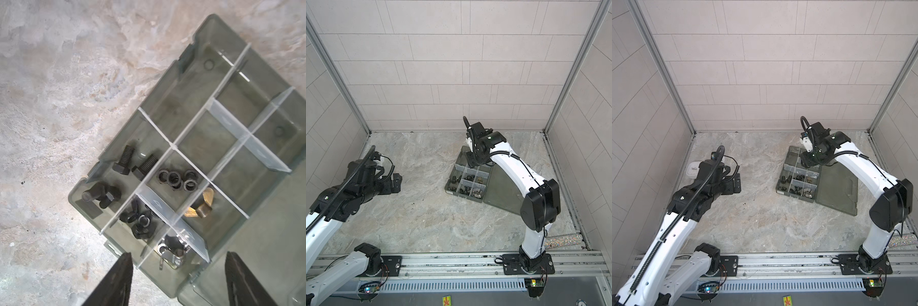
How far is it from the fingertips to the smoky-grey organizer box near (233, 87), in inches? Answer: 9.6 in
